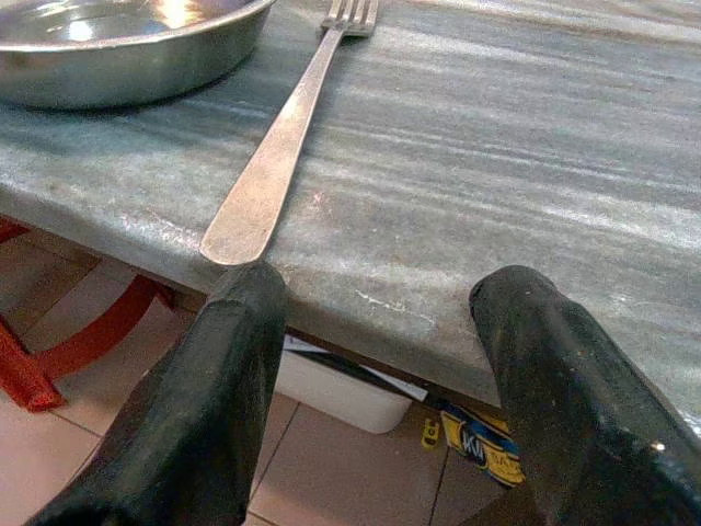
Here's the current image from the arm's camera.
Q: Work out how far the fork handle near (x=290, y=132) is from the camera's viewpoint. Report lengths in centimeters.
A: 14.5
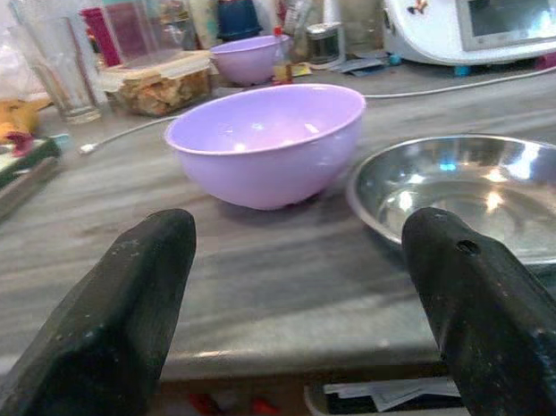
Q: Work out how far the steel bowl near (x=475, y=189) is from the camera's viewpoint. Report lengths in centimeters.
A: 23.8
